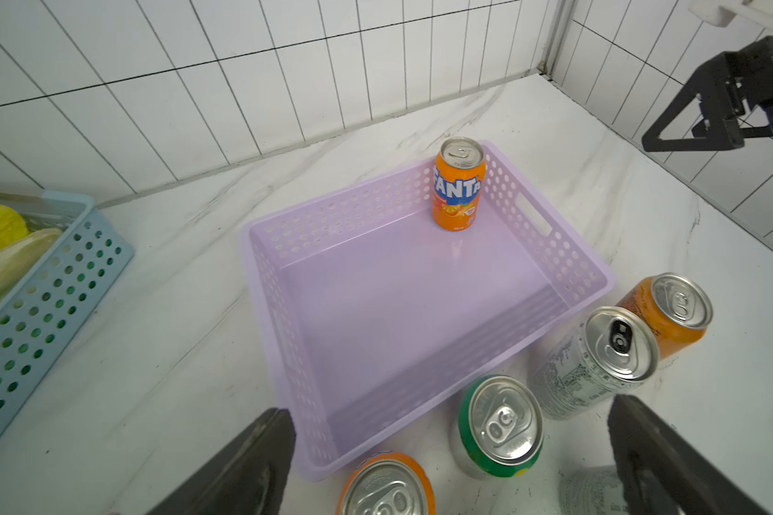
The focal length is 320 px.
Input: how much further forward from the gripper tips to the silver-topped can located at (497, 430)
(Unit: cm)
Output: around 7.8 cm
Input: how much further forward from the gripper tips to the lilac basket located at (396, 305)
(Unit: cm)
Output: around 24.6 cm
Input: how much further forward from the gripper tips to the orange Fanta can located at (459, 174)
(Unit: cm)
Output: around 30.1 cm
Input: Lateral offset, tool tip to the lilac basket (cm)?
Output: 4.3 cm to the left
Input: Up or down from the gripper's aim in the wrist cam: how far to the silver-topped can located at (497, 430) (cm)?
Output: 12.4 cm down
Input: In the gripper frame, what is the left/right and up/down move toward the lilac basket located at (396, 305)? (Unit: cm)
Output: 4.3 cm to the left / 15.3 cm down
